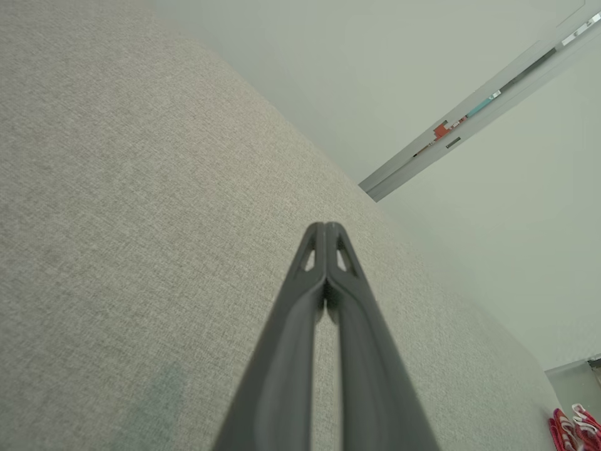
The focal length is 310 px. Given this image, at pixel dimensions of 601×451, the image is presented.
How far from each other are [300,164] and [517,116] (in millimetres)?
557

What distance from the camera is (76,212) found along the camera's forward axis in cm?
16.8

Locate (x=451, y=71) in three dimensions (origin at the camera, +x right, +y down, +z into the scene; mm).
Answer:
(308, -315, 594)

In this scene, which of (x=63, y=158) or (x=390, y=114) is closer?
(x=63, y=158)

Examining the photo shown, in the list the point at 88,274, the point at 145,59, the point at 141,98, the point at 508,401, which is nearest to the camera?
the point at 88,274

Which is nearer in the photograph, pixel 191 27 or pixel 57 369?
pixel 57 369

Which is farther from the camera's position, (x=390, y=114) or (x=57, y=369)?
(x=390, y=114)

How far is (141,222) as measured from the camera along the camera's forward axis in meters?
0.189

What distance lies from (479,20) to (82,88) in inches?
25.68

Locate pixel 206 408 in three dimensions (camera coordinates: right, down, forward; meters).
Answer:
(-0.048, 0.094, 0.161)

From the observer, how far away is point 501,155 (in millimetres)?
671

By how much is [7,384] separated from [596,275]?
1177 millimetres

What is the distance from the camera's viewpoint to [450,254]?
0.860m

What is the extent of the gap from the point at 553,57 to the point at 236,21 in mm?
636

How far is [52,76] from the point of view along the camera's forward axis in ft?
0.673

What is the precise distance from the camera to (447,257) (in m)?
0.867

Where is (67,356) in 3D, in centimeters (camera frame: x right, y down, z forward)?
(-10.2, 5.8, 13.7)

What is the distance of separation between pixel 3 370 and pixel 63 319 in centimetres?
2.7

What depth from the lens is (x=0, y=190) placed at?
15.0 cm

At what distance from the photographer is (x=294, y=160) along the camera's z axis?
0.353m

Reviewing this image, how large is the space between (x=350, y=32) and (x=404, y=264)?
1.575 feet

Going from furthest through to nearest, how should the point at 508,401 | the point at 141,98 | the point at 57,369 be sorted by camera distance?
1. the point at 508,401
2. the point at 141,98
3. the point at 57,369

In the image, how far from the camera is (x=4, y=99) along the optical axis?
0.175m
